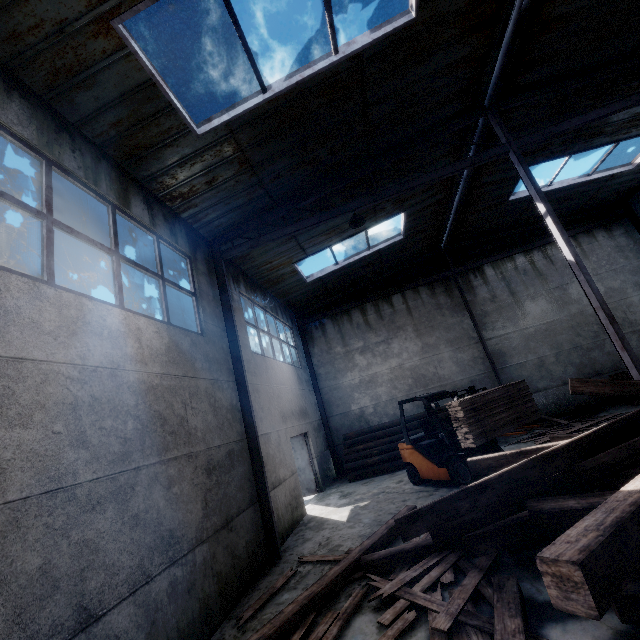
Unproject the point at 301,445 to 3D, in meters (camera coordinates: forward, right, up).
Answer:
(12.27, -0.71, -4.81)

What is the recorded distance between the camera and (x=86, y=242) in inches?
188

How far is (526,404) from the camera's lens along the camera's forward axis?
7941 mm

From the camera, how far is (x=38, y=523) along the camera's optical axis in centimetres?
300

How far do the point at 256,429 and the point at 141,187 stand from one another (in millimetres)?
5760

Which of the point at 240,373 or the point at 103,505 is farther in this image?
the point at 240,373

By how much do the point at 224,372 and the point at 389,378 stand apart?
9397mm

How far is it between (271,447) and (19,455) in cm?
615

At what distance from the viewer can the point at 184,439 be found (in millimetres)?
5340

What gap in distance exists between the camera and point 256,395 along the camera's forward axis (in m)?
8.72

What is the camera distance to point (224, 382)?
7250mm

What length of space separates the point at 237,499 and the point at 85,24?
782cm

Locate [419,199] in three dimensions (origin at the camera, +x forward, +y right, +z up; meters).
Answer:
(11.03, 3.43, 4.15)

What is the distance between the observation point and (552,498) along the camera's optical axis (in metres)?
3.67

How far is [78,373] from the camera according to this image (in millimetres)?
3877

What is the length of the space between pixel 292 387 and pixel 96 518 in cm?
875

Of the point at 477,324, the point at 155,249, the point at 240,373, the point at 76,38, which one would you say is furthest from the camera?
the point at 477,324

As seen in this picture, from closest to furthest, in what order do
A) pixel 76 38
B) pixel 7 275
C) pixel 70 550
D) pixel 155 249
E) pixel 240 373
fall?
pixel 70 550, pixel 7 275, pixel 76 38, pixel 155 249, pixel 240 373

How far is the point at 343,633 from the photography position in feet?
12.7

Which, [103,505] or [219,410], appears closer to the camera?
[103,505]

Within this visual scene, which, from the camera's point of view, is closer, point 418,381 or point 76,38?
point 76,38

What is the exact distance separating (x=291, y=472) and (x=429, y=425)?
4342 mm

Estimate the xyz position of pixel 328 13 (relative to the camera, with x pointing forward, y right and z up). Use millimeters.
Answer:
(5141, 137, 4924)
